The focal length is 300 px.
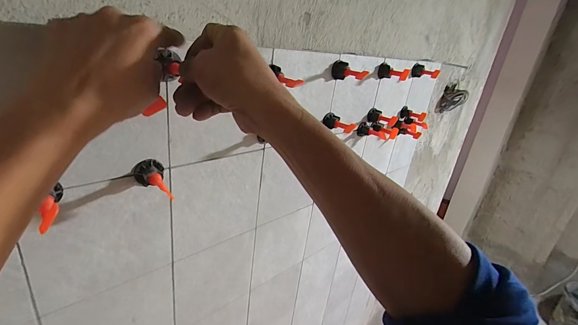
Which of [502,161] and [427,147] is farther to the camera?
[502,161]

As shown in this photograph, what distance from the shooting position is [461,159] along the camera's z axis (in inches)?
84.40

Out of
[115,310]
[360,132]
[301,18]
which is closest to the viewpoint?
[115,310]

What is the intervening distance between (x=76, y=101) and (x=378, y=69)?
55.1 centimetres

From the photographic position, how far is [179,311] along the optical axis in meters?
0.471

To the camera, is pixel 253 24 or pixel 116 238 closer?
pixel 116 238

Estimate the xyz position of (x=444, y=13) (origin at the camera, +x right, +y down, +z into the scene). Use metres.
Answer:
(0.402, -0.385, 0.767)

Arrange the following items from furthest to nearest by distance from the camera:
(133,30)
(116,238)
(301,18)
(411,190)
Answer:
(411,190) > (301,18) > (116,238) > (133,30)

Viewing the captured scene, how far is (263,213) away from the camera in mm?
526

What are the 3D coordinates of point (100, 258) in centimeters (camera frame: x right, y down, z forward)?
(-22.2, 11.3, 35.0)

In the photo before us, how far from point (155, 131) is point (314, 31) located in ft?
0.980

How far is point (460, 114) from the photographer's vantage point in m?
1.152

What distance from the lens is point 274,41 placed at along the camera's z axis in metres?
0.437

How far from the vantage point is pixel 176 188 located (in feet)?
1.263

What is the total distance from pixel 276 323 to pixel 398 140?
0.569 metres

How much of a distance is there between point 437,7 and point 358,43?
11.84 inches

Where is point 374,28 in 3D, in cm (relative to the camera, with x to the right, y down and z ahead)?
(16.9, -26.5, 58.9)

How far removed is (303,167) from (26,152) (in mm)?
173

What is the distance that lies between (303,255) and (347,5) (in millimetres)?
519

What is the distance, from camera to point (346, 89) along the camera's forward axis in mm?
560

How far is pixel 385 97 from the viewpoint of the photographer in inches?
27.08

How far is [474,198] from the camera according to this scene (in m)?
2.284

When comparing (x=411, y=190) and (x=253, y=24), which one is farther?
(x=411, y=190)
